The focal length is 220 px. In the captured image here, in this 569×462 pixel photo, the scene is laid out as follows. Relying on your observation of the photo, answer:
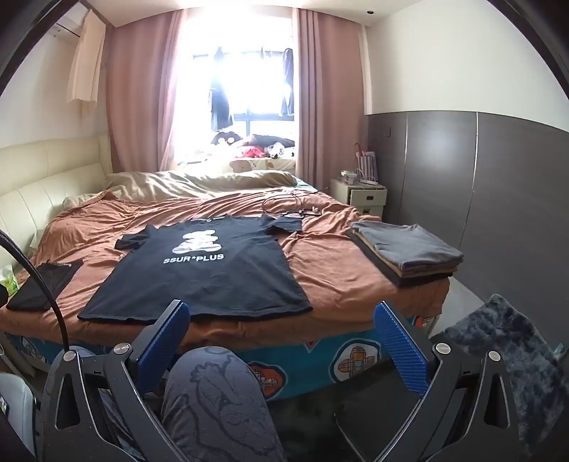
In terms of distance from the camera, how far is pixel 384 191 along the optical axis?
1806mm

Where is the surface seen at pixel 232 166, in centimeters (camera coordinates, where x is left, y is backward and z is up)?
(46.2, -197.2, 68.6)

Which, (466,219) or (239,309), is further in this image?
(466,219)

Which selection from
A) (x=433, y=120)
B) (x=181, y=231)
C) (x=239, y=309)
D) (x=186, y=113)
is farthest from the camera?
(x=186, y=113)

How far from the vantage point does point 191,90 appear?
180.8 centimetres

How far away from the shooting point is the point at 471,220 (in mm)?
1025

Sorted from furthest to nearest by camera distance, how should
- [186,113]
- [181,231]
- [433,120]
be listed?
[186,113] > [433,120] > [181,231]

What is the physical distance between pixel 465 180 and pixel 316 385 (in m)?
1.42

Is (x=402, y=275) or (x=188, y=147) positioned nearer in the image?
(x=402, y=275)

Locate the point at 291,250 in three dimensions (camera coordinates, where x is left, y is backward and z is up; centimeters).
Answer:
(-2.9, -71.7, -3.2)

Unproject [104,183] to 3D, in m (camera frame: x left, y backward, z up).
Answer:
(1.475, -1.379, 0.471)

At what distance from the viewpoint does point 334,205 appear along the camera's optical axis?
3.714ft

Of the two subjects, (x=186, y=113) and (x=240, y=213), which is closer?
(x=240, y=213)

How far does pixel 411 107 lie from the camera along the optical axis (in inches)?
52.50

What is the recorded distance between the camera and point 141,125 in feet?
5.09

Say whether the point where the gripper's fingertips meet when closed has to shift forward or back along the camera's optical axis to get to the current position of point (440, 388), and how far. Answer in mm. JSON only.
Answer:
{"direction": "back", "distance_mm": 82}

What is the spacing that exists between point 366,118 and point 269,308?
2.21m

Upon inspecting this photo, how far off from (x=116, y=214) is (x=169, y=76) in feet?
4.37

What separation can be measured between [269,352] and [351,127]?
2.12 metres

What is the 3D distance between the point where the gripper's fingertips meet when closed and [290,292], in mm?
379

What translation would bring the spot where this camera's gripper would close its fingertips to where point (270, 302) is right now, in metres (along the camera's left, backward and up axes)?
(0.025, -0.341, -0.096)

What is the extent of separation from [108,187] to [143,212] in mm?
633

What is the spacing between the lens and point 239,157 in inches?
80.35

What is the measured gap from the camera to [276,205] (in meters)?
1.15

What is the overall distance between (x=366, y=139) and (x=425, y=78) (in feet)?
3.21

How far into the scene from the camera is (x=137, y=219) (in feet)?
3.35

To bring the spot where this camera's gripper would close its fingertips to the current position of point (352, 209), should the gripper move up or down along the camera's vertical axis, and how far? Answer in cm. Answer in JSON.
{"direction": "up", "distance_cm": 20.2}
